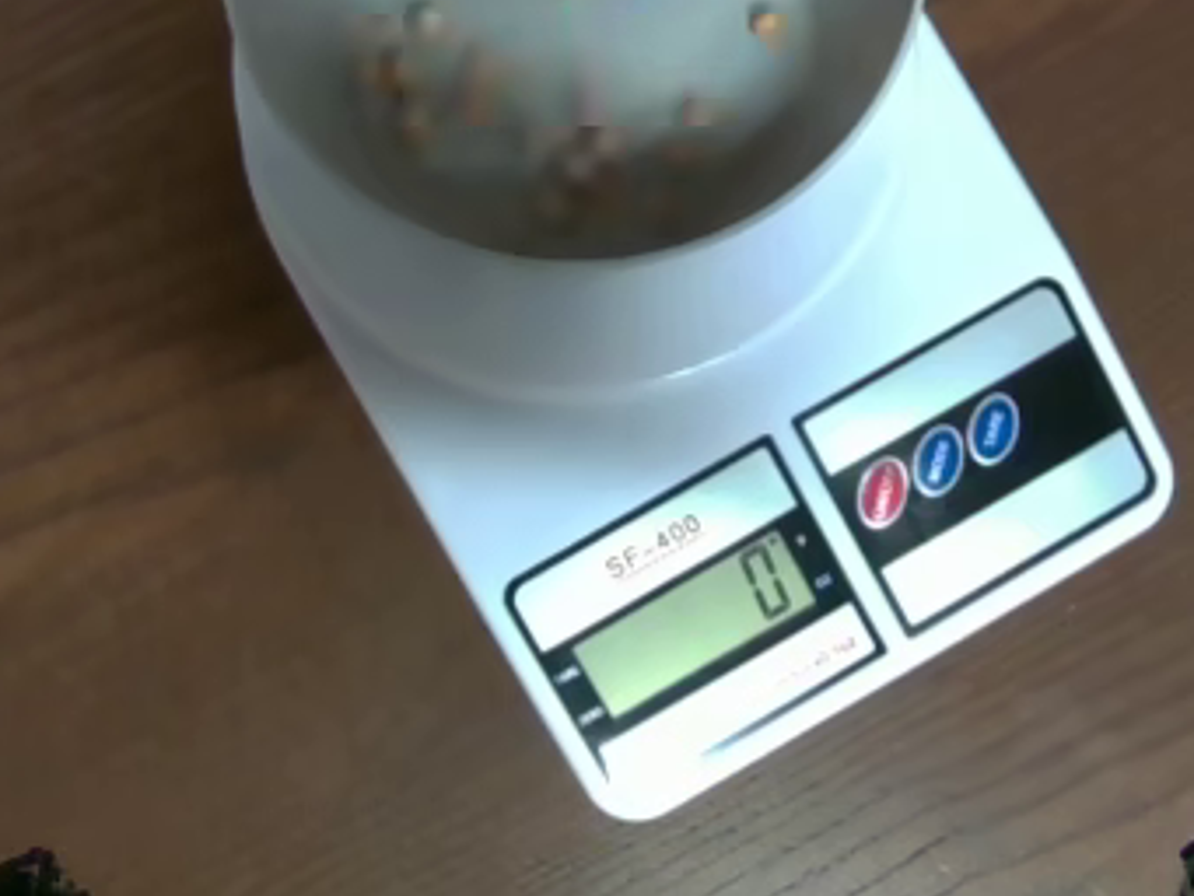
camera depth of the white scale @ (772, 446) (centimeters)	25.0
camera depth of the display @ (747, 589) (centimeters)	25.1
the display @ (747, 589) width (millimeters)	19
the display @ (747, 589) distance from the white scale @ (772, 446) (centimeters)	3.2
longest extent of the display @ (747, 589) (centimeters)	5.2
